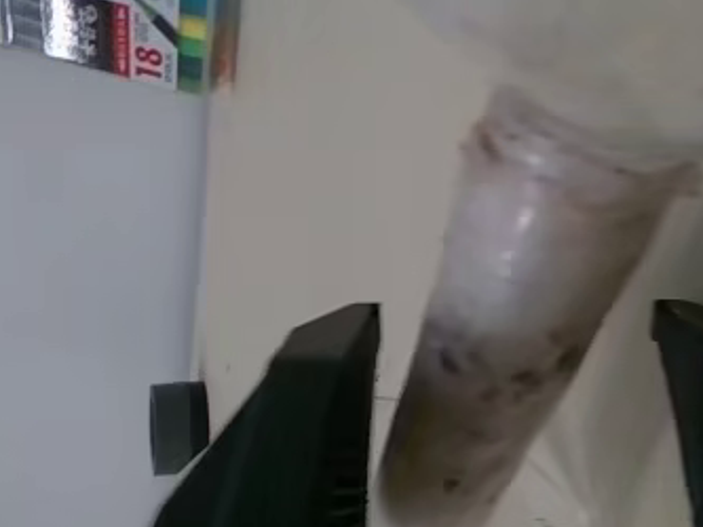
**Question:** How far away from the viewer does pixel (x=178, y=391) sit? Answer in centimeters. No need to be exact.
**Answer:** 60 cm from the camera.

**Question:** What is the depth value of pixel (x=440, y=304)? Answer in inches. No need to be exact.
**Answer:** Close to 4 in.

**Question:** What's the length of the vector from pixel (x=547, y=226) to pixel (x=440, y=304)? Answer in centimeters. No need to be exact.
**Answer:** approx 2 cm

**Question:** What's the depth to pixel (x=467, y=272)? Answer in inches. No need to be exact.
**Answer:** 3 in, roughly.

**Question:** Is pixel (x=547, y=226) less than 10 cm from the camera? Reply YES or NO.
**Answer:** YES

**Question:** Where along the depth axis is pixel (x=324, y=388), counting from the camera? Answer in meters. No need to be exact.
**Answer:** Approximately 0.07 m.

